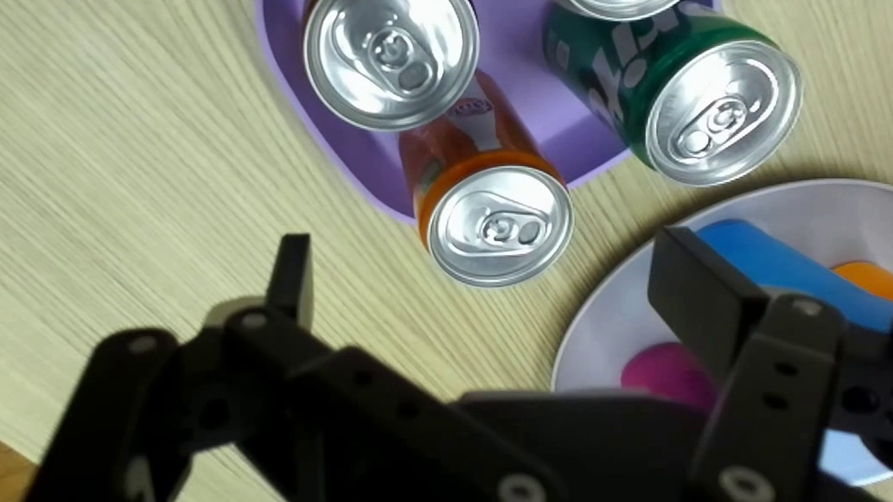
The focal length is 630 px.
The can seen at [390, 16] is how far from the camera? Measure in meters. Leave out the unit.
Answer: 0.185
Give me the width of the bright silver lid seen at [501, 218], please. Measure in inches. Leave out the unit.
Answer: 2.1
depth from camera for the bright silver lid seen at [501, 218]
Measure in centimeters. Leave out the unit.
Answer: 22.7
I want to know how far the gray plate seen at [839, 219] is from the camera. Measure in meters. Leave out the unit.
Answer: 0.367
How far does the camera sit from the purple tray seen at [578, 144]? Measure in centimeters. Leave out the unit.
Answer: 32.3
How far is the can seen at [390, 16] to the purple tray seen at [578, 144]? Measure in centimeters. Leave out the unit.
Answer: 17.4
